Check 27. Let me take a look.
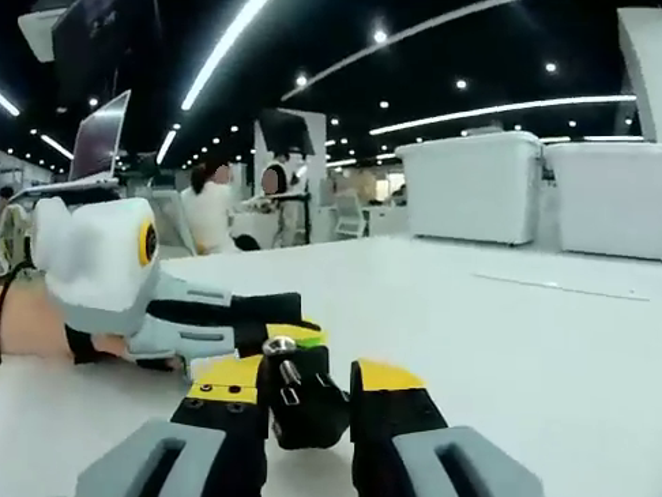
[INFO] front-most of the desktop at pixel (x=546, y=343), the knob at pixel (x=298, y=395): The knob
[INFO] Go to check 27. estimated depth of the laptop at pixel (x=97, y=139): 22.0 inches
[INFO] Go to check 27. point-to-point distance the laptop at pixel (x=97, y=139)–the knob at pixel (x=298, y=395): 33.9 inches
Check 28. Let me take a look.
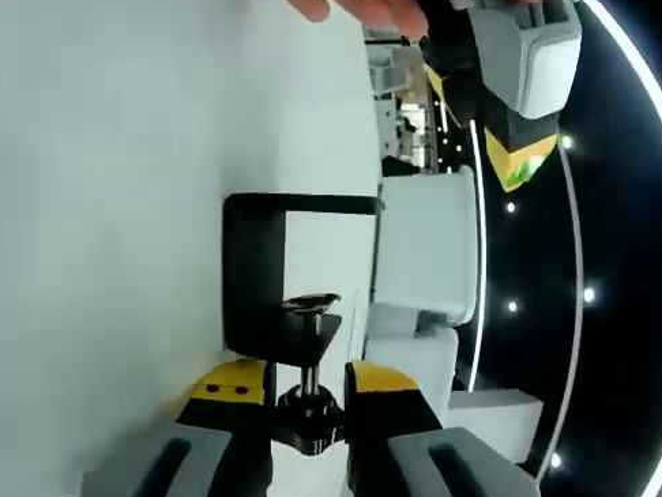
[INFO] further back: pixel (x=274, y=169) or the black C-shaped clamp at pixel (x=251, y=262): Pixel (x=274, y=169)
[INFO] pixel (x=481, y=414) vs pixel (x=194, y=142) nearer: Pixel (x=194, y=142)
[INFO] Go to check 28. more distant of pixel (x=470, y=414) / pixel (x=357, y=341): Pixel (x=470, y=414)
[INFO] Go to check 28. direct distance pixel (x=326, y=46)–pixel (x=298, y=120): 4.3 inches
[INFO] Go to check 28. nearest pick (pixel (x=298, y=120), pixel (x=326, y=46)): Pixel (x=298, y=120)
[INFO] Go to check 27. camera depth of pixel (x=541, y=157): 21.8 inches
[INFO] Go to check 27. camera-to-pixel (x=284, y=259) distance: 22.1 inches
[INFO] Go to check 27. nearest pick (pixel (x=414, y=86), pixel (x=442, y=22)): Pixel (x=442, y=22)
